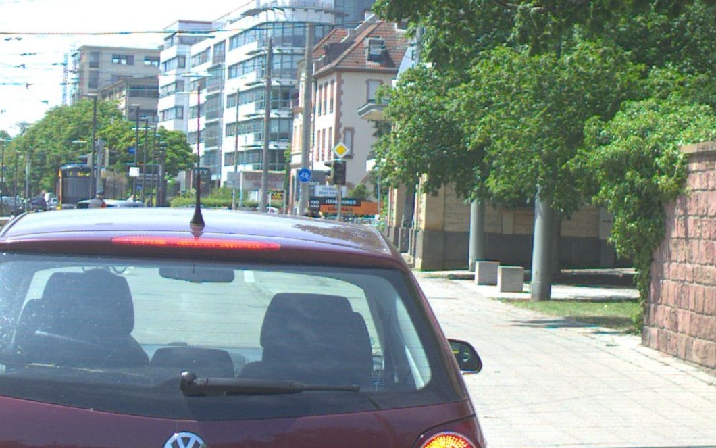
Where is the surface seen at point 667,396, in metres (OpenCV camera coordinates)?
(2.49, 1.38, 18.75)

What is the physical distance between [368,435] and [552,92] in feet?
115

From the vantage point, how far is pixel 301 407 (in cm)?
544

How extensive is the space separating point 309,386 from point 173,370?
0.35 metres

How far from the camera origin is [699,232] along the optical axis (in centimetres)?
2215

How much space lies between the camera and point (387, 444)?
215 inches

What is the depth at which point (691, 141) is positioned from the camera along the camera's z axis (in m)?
22.2

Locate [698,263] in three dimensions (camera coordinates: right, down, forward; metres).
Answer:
(3.23, 0.37, 22.13)

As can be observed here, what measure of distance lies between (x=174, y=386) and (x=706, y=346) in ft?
53.7

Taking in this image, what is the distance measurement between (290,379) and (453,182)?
158 ft

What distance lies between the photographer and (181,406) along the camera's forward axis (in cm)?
541

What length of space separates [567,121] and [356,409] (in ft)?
113

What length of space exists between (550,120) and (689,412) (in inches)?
868

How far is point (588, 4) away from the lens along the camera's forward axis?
29.4 metres

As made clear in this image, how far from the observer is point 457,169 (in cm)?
5361

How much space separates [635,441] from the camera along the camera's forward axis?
50.9ft

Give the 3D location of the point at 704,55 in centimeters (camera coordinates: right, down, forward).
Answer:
(610, -296, 4115)

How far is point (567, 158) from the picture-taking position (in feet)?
131
